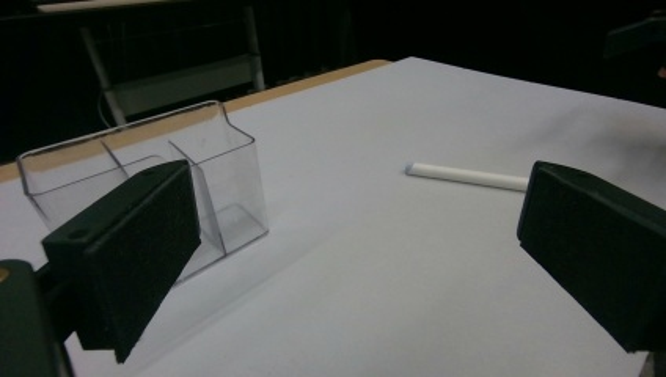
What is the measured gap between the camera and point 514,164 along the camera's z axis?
14.67 inches

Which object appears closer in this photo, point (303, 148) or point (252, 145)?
point (252, 145)

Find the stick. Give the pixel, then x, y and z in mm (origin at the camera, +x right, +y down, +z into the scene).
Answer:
[468, 175], at (136, -14, 340)

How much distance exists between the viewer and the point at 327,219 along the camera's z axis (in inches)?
12.10

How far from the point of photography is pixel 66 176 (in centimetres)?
22.5

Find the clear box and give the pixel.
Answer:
(236,179)

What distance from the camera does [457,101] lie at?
20.82 inches

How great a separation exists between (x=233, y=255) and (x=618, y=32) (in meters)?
0.422

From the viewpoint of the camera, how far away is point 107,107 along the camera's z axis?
1.626 metres

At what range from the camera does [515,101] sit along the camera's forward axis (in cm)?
51.9

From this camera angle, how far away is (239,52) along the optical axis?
1999 millimetres

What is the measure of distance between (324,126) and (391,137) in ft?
0.314

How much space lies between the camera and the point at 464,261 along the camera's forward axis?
0.259 meters

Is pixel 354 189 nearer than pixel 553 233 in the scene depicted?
No

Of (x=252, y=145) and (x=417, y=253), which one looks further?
(x=417, y=253)

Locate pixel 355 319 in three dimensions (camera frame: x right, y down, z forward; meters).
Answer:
(0.015, 0.085, 0.221)

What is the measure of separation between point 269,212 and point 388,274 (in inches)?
4.98

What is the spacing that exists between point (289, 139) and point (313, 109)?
10.2 centimetres

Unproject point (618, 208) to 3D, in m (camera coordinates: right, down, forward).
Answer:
(0.054, 0.004, 0.064)
